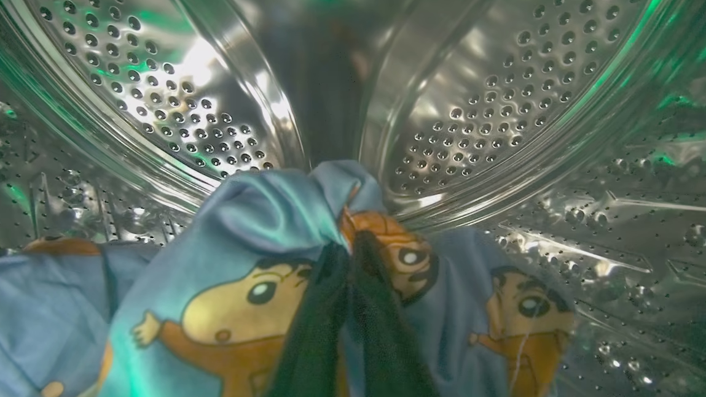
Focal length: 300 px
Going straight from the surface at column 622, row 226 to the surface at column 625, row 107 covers nine centimetres.
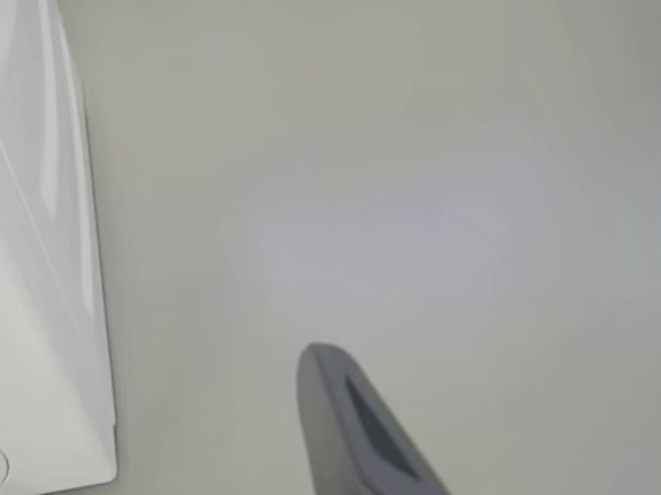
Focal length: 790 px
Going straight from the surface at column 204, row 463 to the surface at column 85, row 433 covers ten centimetres.
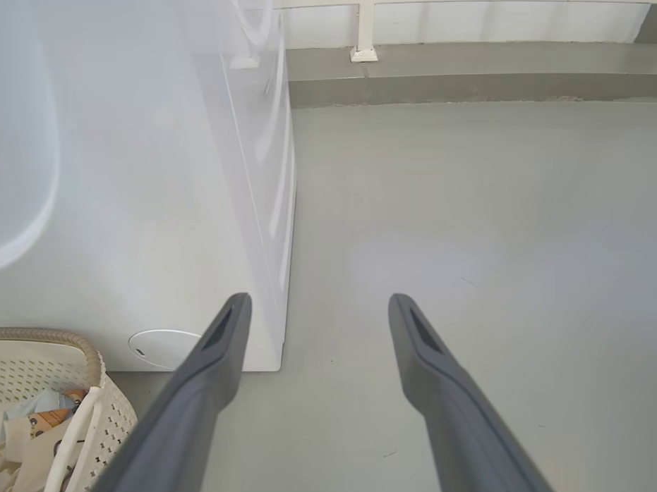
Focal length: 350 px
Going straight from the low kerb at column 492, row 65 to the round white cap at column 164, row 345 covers ninety-eight centimetres.
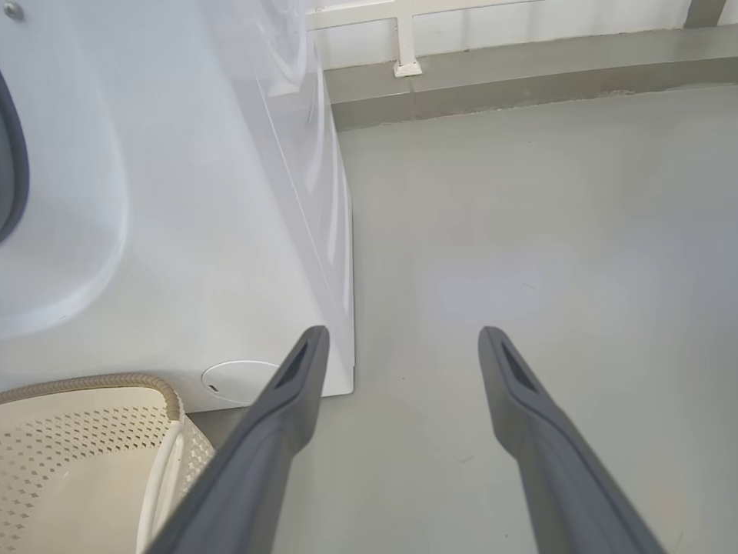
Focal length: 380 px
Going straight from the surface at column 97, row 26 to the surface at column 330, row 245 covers twenty-eight centimetres.
